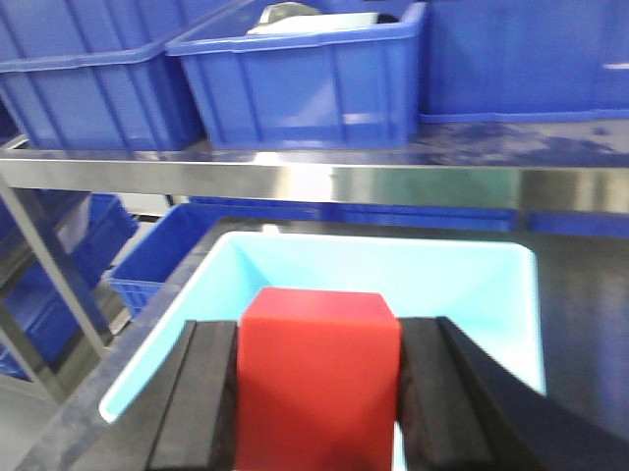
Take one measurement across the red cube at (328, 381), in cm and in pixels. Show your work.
True size ≈ 3.4 cm
Edges: (237, 378), (397, 384)
Size in pixels = √((397 − 237)² + (384 − 378)²) = 160 px
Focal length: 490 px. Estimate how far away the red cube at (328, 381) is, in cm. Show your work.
Distance from the camera = focal length × true size / size in pixels = 490 × 3.4 / 160 = 10.4 cm
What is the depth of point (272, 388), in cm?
10.3
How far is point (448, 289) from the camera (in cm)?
49.3
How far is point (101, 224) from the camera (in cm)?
161.0
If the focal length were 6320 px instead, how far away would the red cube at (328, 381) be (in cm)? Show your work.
Distance from the camera = focal length × true size / size in pixels = 6320 × 3.4 / 160 = 134.3 cm
